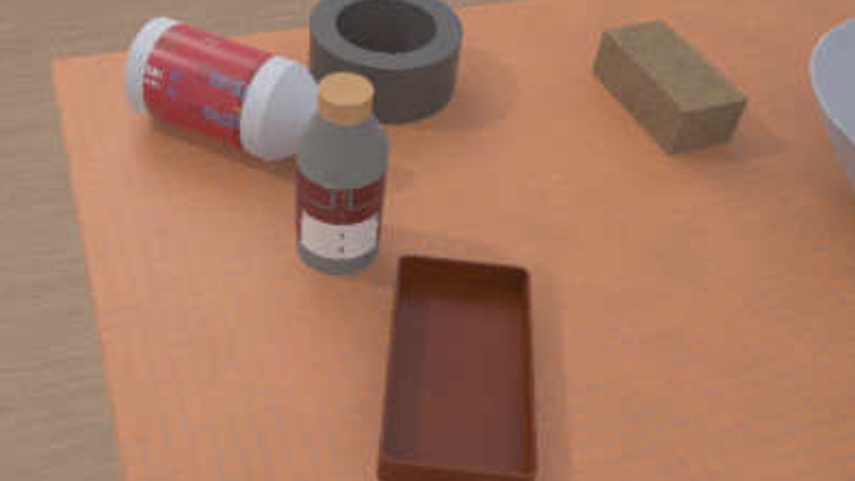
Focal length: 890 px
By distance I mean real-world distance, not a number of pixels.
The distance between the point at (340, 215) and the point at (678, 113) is 0.27 meters.
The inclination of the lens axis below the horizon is 44 deg.
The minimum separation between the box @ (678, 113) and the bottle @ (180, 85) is 0.22 meters.
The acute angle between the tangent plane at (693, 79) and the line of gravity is 90 deg.
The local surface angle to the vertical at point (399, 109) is 0 deg.
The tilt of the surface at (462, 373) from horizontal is 0 deg.
